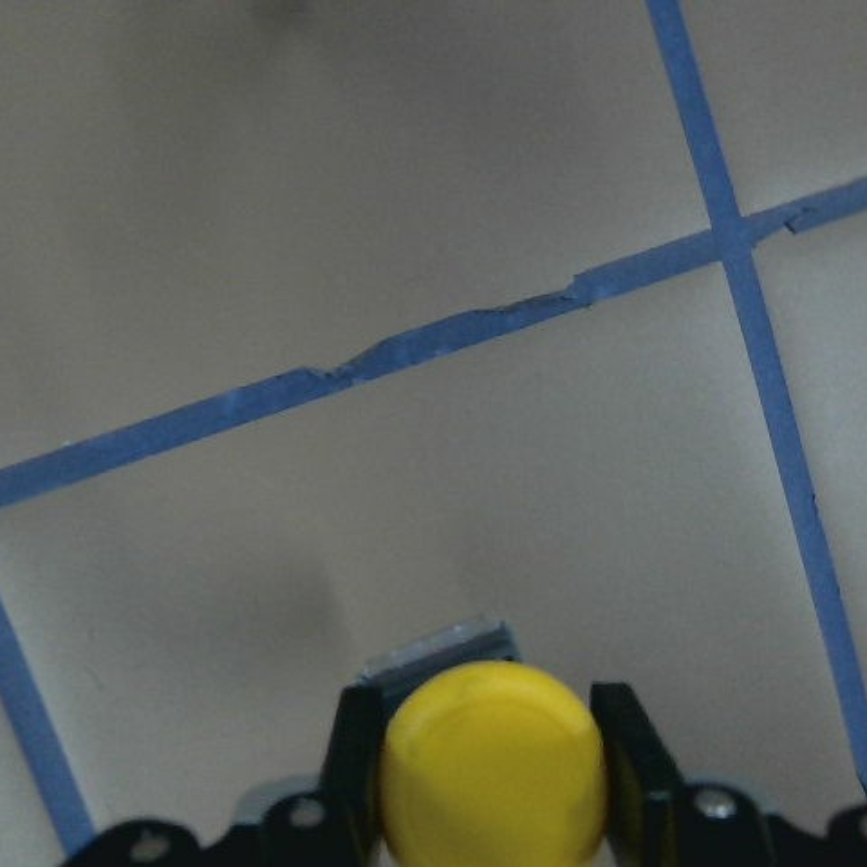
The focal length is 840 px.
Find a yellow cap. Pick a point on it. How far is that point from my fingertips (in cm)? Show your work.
Where the fingertips would meet: at (484, 736), depth ≈ 16.0 cm
Yellow cap: at (494, 781), depth ≈ 13.5 cm
Ahead = object depth - fingertip depth = 13.5 - 16.0 = -2.5 cm
Right of the fingertips ≈ 0.0 cm
Down from the fingertips ≈ -0.2 cm
Distance = √(ahead² + right² + down²) = √((-2.5)² + 0.0² + (-0.2)²) = 2.5 cm
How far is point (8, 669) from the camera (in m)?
0.233
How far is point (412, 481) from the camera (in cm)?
24.7
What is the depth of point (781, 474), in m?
0.265
